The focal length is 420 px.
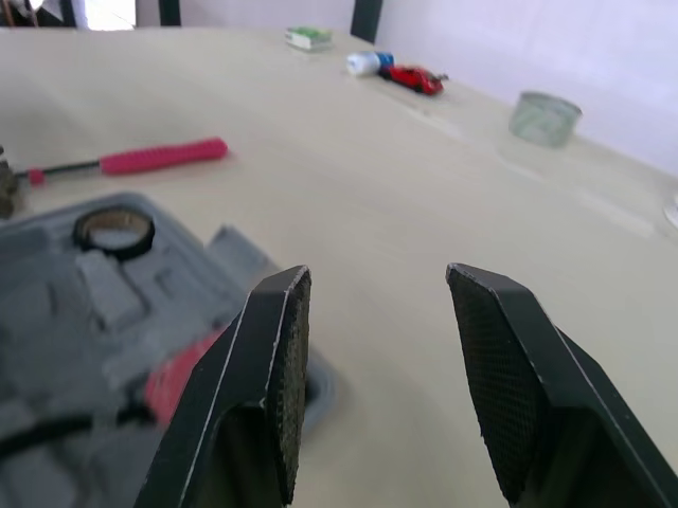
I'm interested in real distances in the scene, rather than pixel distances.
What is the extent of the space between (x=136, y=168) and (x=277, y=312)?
1.004 ft

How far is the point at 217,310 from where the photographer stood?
22.6 centimetres

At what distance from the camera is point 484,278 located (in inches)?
3.27

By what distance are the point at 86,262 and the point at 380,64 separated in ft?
1.842

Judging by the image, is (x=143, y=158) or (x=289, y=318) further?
(x=143, y=158)

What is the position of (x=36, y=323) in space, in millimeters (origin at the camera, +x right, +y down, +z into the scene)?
(-148, 34, 203)

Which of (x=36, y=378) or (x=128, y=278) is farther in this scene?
(x=128, y=278)

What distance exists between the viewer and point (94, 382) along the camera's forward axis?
182mm

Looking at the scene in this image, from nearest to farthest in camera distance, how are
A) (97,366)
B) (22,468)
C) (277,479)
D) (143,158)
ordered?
(277,479), (22,468), (97,366), (143,158)

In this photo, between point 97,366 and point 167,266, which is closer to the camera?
point 97,366

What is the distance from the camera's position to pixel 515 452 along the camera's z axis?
6.6 centimetres

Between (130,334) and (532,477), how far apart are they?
19.5cm

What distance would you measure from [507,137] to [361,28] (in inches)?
24.11

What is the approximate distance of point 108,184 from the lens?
0.313 metres

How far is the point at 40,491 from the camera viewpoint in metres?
0.142

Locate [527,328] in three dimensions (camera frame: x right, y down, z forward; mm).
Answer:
(30, 12, 67)

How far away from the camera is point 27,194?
0.945ft

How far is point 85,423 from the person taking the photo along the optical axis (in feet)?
0.539

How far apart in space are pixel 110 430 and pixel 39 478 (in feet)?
0.082

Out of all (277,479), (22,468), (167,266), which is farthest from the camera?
(167,266)

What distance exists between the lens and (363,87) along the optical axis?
0.635m

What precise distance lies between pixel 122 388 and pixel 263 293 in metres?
0.141

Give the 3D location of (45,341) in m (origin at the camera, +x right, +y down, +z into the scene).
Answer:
(-0.139, 0.042, 0.196)
